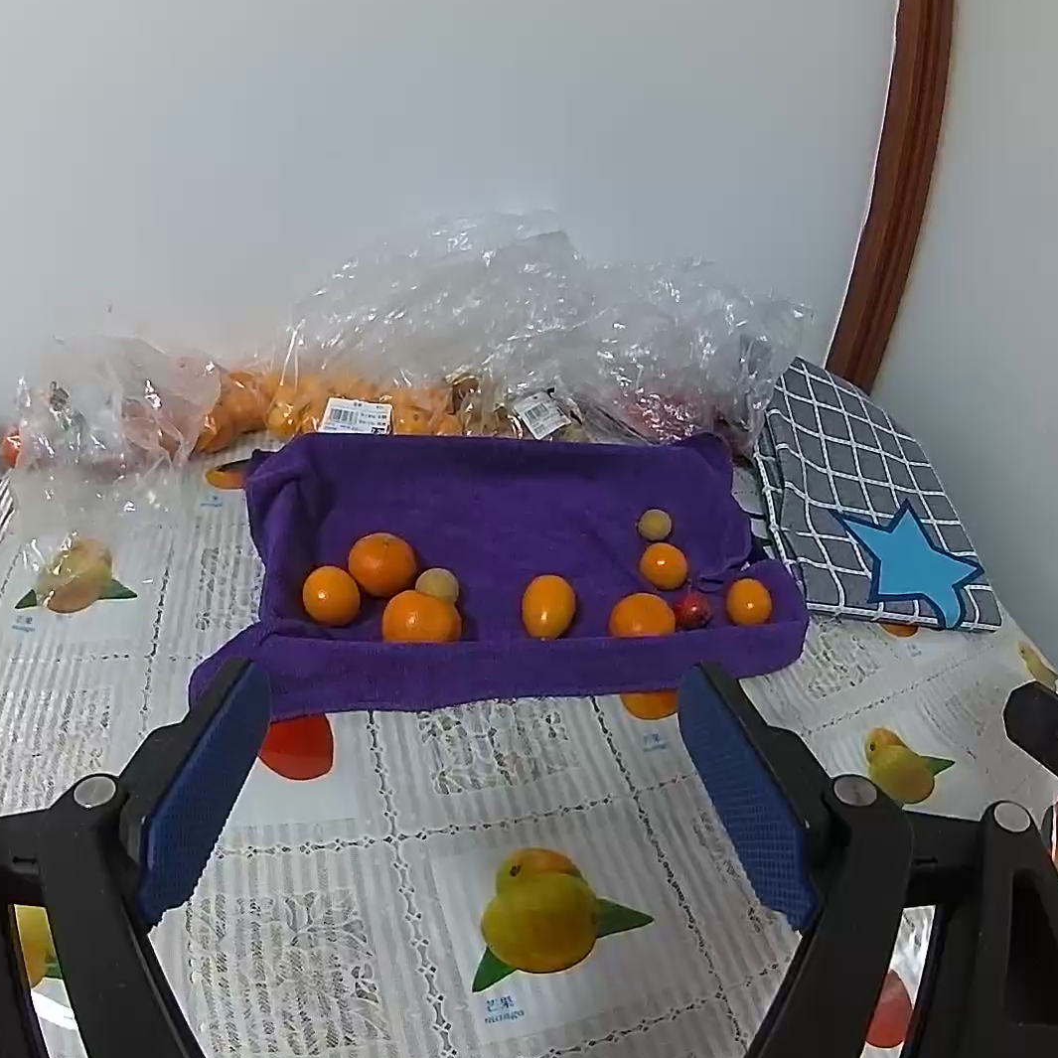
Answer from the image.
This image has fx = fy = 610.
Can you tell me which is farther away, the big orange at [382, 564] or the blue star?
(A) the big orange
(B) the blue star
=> B
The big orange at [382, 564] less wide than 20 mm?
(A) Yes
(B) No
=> B
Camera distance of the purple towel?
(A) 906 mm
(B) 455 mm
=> B
